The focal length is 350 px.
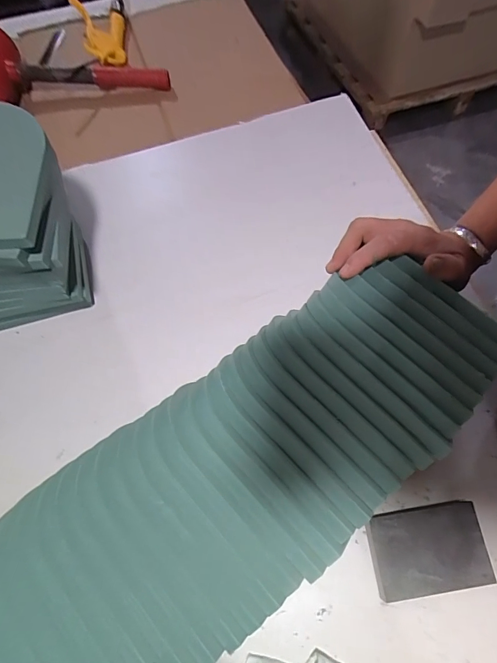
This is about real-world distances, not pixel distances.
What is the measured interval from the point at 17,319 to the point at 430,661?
1.797 ft

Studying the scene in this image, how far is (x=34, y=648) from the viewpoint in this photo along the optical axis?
0.642 feet

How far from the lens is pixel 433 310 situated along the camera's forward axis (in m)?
0.29

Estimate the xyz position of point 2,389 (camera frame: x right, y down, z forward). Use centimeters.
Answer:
(-27.0, 7.0, 41.5)

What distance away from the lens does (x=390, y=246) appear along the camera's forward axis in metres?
0.30

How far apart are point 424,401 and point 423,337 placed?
5.6 cm

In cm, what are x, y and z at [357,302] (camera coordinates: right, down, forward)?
(9.4, -2.1, 30.0)

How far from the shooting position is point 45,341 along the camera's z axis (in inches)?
17.29

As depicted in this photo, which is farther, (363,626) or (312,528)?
(363,626)

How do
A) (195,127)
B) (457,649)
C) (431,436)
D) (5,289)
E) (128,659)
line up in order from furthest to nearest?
1. (195,127)
2. (5,289)
3. (457,649)
4. (431,436)
5. (128,659)

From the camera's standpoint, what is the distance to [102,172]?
1.869 feet

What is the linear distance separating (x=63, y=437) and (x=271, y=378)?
0.25m

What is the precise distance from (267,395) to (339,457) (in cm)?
7.0

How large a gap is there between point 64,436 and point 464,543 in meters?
0.41

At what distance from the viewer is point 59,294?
0.41 metres

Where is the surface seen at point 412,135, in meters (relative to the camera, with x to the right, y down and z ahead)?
(0.961, -1.095, 2.142)

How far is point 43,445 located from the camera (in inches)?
15.05

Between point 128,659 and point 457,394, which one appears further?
point 457,394

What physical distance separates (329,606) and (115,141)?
0.75 m

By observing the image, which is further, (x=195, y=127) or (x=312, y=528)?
(x=195, y=127)

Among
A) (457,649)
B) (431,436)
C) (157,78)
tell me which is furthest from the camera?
(157,78)

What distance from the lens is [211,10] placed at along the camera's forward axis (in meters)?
0.82

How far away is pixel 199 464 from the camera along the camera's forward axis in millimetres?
235
